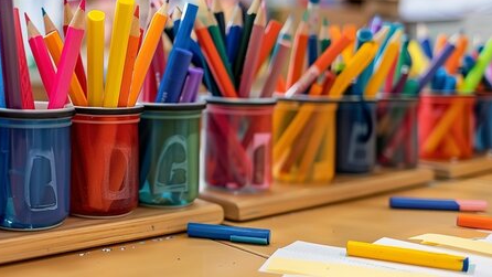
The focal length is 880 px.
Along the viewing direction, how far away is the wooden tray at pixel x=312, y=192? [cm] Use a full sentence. Seen from the camera, the wooden tray at pixel x=312, y=192 lies at a depth of 87.5 centimetres.
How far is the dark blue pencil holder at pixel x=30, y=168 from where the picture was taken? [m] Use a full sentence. The distance from the camera to the dark blue pencil holder at pixel x=30, y=168 is 0.702 metres.
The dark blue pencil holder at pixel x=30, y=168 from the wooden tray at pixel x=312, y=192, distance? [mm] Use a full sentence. Taking depth into account, the dark blue pencil holder at pixel x=30, y=168 and the wooden tray at pixel x=312, y=192 are 317 millimetres apart.
